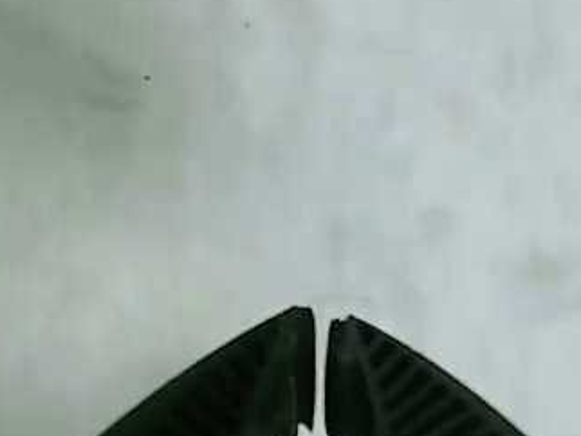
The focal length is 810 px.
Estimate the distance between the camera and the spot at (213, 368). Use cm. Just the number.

12.1

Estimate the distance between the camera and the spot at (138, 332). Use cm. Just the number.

20.1

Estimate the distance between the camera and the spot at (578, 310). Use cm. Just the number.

18.8

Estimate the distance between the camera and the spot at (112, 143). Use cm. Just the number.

19.0

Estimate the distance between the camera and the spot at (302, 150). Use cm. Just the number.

18.6

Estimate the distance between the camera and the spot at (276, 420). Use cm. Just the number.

11.9

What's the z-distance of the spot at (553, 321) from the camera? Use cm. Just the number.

18.9

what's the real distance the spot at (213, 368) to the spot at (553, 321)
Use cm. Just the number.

10.0

